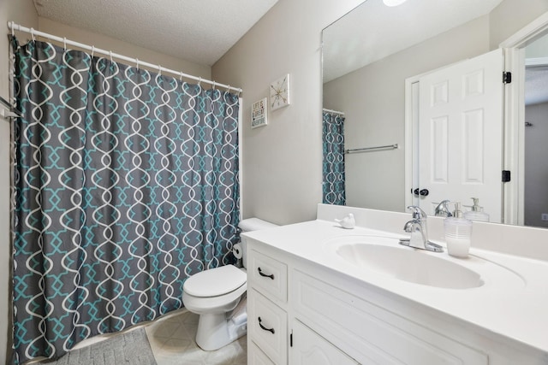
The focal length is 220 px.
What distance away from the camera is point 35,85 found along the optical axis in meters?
1.28

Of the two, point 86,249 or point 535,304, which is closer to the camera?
point 535,304

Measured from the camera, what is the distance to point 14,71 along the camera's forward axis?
1.25 m

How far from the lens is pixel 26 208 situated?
125 cm

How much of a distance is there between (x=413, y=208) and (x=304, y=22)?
4.25 feet

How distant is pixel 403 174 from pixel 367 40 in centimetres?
73

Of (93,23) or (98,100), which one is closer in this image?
(98,100)

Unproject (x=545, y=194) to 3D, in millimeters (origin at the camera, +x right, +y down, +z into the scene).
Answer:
(849, 38, 698)

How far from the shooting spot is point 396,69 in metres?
1.05

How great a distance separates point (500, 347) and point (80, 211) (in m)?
1.87

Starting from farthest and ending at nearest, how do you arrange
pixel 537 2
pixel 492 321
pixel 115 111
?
pixel 115 111
pixel 537 2
pixel 492 321

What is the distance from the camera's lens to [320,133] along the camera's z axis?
1340 mm

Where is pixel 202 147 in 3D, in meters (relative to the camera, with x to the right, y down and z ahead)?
(-0.59, -0.29, 1.85)

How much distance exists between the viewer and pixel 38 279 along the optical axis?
4.25 ft

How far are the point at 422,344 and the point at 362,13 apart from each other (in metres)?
1.41

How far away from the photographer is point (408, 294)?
0.49m

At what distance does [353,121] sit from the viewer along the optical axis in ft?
4.04

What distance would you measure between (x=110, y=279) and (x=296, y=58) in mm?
1933

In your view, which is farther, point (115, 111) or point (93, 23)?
point (93, 23)

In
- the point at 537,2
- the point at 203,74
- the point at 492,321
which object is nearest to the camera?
the point at 492,321

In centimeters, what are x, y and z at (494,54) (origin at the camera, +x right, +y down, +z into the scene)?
(77, -45, 77)

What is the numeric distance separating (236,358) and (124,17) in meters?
2.59

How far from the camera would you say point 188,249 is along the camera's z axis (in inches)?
70.0
